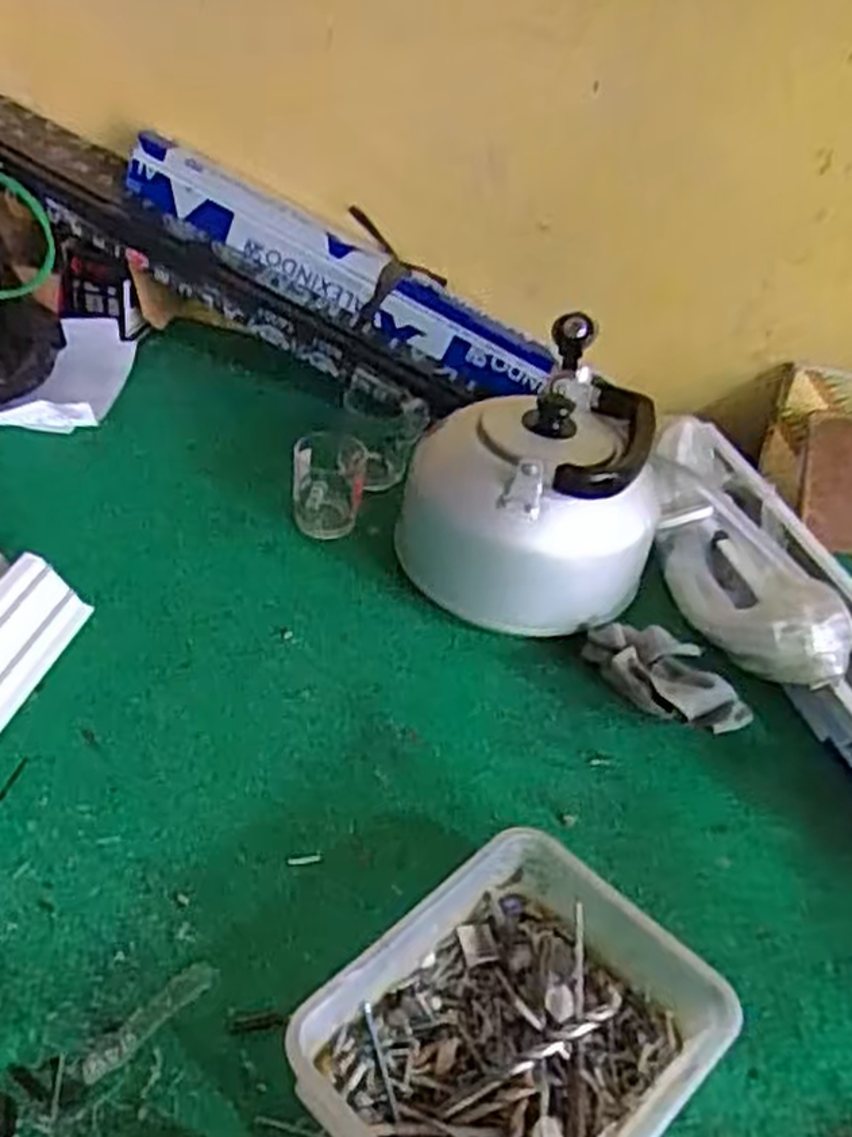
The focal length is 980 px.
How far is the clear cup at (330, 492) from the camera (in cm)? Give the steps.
Endpoints: (329, 430), (329, 541)
Physical size ≈ 10.5 cm
Size in the image = 541 - 430 = 111 px
Distance = focal length · physical size / size in the image = 980 · 10.5 / 111 = 92.7 cm
